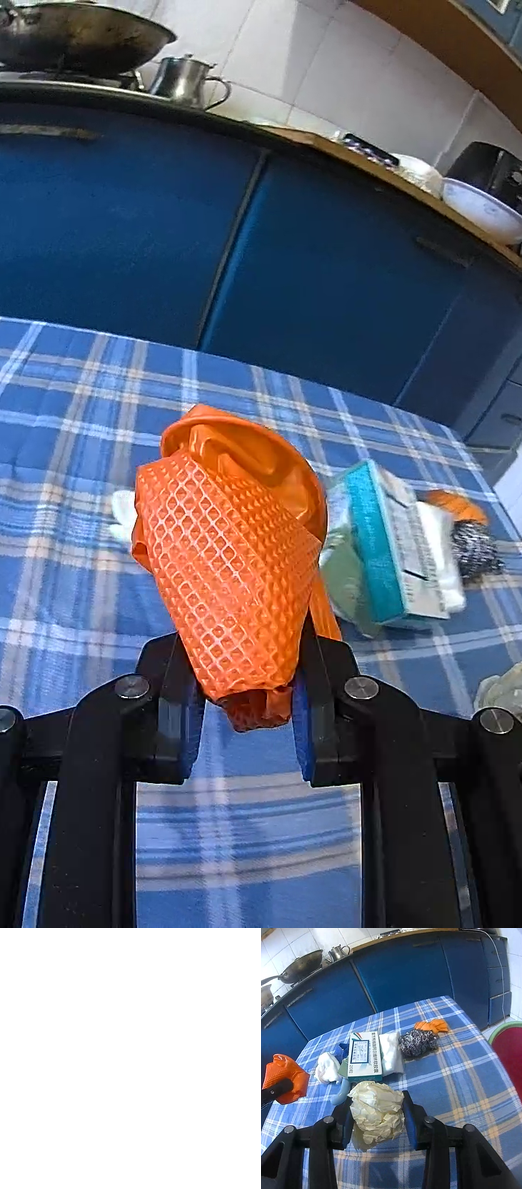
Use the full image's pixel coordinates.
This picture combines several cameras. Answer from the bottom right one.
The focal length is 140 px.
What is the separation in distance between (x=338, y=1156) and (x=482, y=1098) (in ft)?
0.667

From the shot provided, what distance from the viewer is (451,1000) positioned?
1.115ft

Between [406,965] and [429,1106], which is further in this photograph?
[406,965]

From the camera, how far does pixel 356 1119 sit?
3.60 inches

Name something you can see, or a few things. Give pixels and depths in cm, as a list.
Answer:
- white plastic packet [392, 1053]: 20.8 cm
- small crumpled orange scrap [434, 1026]: 25.3 cm
- grey steel-wool scouring ball [417, 1042]: 21.1 cm
- bunched white tissue [327, 1070]: 24.6 cm
- counter [459, 1071]: 18.2 cm

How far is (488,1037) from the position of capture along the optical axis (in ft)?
2.931

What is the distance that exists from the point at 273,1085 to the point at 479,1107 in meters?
0.265

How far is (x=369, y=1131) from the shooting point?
0.090 meters

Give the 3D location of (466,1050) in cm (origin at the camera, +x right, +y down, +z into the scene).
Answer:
(12.6, -1.4, 20.3)

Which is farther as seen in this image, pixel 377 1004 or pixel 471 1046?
pixel 377 1004

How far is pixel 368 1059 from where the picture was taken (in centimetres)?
20.3

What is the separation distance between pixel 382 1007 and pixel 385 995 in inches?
2.33

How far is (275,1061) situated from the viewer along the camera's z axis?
0.160 meters

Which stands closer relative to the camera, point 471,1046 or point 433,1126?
point 433,1126

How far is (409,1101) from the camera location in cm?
10.1

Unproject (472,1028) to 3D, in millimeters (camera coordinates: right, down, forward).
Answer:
(163, -60, 233)

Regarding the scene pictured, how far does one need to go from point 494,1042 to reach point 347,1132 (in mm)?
308

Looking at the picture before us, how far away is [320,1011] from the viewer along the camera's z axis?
0.554 meters
